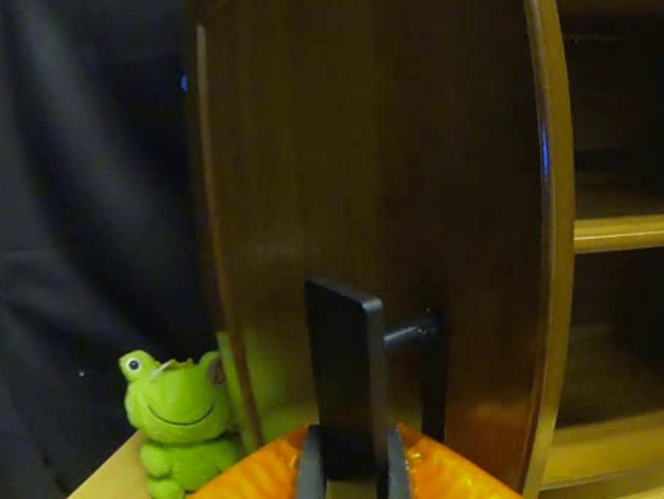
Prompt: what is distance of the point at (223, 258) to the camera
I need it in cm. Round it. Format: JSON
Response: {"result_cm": 34}

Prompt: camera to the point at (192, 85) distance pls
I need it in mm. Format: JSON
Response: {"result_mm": 320}

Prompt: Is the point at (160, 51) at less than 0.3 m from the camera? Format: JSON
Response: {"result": false}

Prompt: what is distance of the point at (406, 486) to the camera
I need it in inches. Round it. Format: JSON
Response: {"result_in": 4}

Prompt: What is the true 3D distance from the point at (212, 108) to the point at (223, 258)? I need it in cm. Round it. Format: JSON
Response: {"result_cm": 12}

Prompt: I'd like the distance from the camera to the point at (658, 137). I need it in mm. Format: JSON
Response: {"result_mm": 553}

